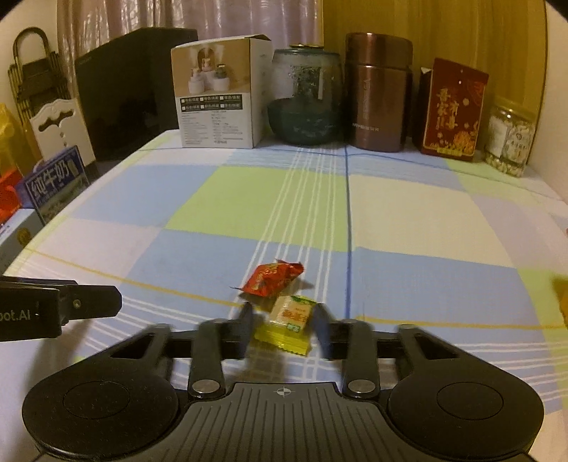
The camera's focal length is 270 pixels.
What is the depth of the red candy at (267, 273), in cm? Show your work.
Real span ≈ 2.2 cm
Opposite edges: (260, 265), (281, 289)
Span in pixels = √((281 − 260)² + (289 − 265)²) = 32 px
Depth = focal length × real span / span in pixels = 270 × 2.2 / 32 = 18.6 cm
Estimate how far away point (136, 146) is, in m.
0.62
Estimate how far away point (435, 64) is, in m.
0.28
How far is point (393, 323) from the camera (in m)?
0.16
